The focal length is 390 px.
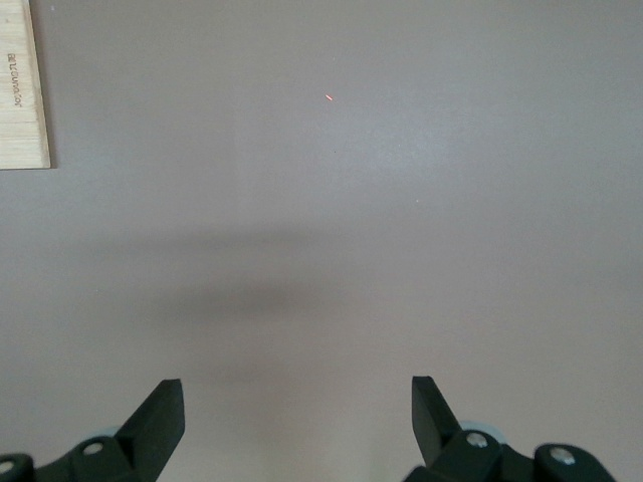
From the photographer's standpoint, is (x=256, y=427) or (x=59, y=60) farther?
(x=256, y=427)

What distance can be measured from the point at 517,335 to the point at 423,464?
0.261m

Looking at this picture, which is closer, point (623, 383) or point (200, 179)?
point (200, 179)

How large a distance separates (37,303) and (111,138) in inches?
11.31

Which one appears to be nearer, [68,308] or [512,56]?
[512,56]

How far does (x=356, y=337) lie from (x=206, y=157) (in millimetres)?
353

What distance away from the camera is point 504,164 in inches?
22.03

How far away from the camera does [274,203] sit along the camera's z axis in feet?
1.882

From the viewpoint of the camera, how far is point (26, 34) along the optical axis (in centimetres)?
53.3

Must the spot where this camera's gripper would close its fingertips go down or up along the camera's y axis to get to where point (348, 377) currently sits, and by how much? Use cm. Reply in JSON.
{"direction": "down", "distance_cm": 15.4}

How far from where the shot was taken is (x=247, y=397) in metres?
0.625

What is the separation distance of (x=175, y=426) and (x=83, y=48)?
0.596 metres

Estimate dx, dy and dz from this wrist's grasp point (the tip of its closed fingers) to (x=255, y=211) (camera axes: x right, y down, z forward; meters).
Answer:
(-0.090, -0.106, 0.412)

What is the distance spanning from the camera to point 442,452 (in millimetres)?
108

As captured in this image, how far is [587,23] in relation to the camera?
20.76 inches

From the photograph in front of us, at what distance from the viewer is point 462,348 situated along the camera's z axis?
1.989ft

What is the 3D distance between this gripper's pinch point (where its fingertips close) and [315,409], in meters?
0.508

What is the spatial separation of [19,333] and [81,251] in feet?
0.577

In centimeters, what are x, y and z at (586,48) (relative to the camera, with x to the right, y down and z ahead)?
(36.3, -26.8, 53.3)

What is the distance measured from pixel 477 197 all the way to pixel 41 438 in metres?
0.800

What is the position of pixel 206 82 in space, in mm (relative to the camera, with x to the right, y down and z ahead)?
(-166, -226, 547)

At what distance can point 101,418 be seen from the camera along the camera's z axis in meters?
0.634

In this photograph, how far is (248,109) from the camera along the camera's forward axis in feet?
1.811

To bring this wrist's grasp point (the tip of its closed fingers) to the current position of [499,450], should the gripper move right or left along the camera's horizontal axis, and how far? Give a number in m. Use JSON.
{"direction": "right", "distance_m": 0.056}

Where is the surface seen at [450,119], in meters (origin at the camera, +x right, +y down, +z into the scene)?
(0.180, -0.174, 0.550)
